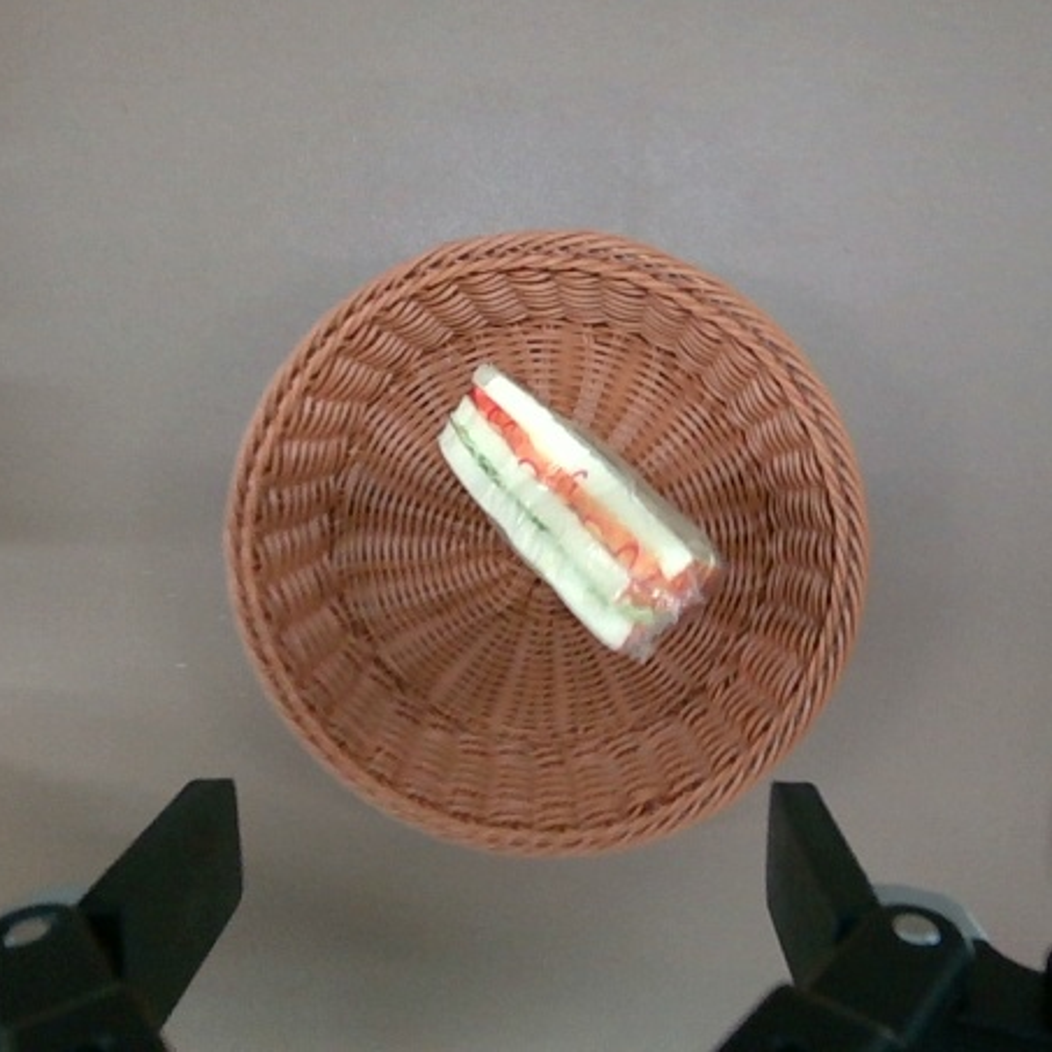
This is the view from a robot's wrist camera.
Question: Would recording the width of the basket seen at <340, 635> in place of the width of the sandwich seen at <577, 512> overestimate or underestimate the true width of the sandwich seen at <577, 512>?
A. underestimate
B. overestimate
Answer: B. overestimate

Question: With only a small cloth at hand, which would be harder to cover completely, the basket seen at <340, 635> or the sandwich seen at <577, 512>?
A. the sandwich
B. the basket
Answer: B. the basket

